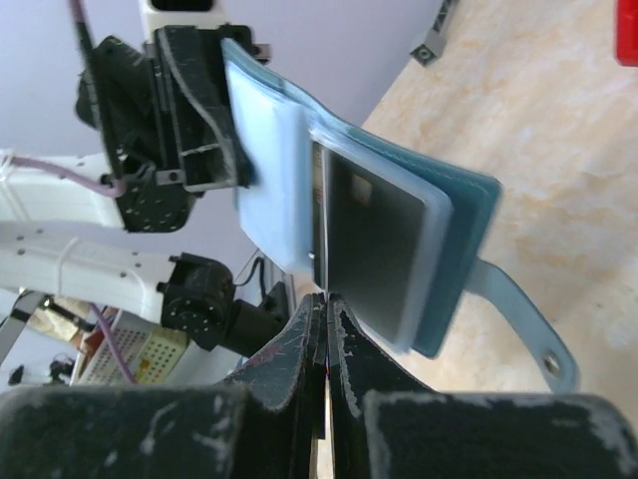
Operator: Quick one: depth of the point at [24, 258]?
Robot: Its depth is about 44.1cm.
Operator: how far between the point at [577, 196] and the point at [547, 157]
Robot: Looks like 5.0cm.
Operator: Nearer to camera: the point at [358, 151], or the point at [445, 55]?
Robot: The point at [358, 151] is nearer the lens.
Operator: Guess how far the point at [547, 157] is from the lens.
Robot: Approximately 30.4cm.
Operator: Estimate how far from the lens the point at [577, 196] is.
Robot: 26.6cm from the camera.
